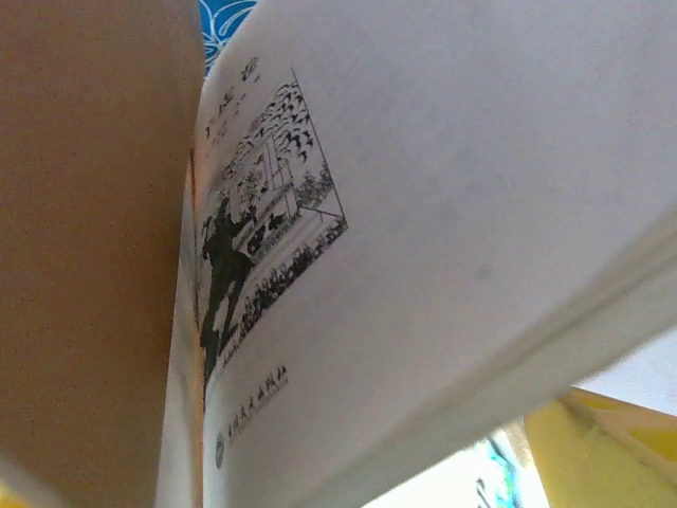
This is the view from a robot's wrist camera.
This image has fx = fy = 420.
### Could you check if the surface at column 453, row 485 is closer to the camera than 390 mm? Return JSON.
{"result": false}

